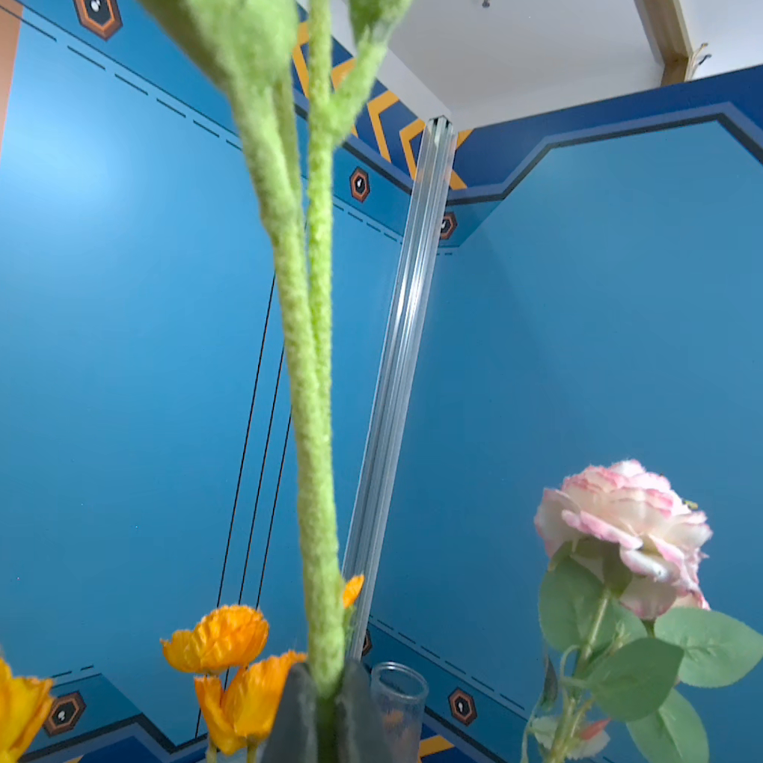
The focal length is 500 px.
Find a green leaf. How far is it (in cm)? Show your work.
Location: (721, 646)
Opposite edges: (689, 685), (724, 614)
Size in pixels = sqrt((724 - 689)^2 + (685 - 614)^2) = 79 px
True size ≈ 4.0 cm
Distance from the camera = focal length * true size / size in pixels = 500 * 4.0 / 79 = 25.3 cm
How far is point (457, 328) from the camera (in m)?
0.809
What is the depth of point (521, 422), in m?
0.721
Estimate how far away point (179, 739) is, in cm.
68.0
